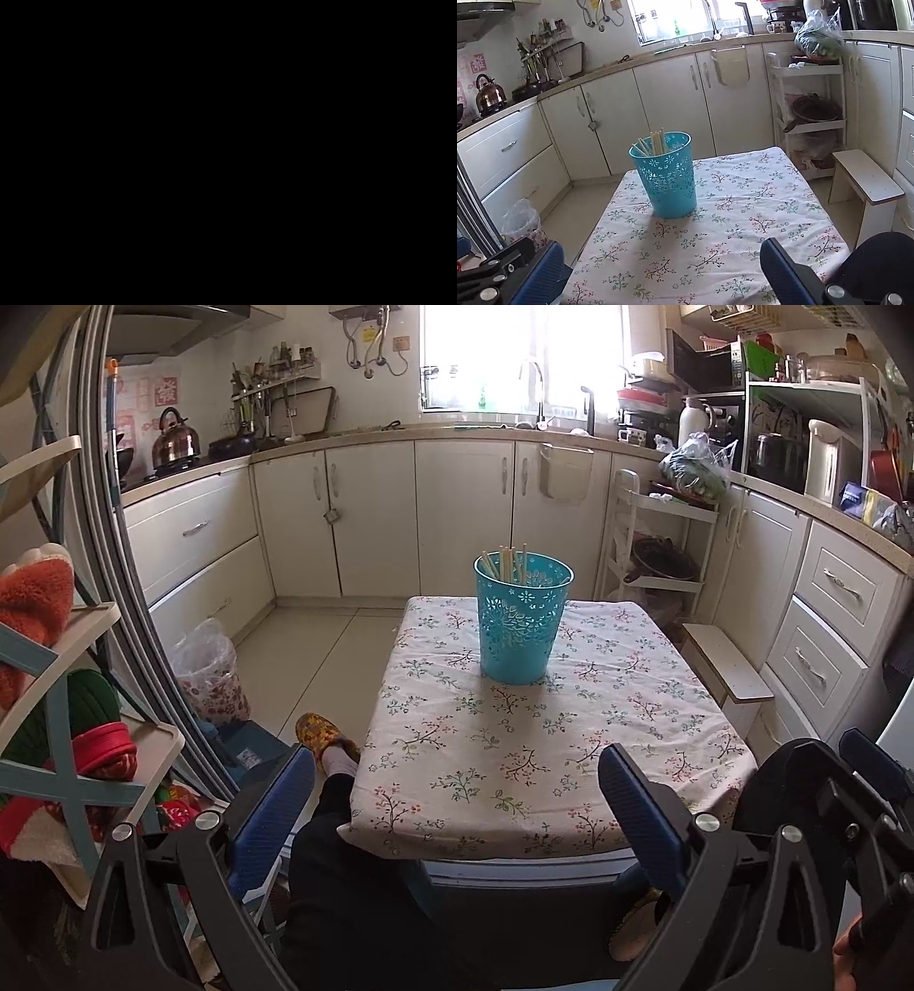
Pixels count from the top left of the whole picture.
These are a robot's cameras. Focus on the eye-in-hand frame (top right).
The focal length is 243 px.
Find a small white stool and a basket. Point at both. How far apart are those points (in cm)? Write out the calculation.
Small white stool: at (868, 183), depth: about 64.4 cm
Basket: at (667, 179), depth: about 48.1 cm
Gap in the image plane: about 73.8 cm
Depth gap = 64.4 - 48.1 = 16.3 cm
Straight-line distance = sqrt(gap in the image plane^2 + depth gap^2) = sqrt(73.8^2 + 16.3^2) = 75.6 cm
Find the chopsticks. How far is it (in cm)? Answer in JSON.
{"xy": [655, 144], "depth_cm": 55.7}
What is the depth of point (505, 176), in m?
1.216
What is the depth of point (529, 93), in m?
1.559
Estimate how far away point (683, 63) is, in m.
1.248
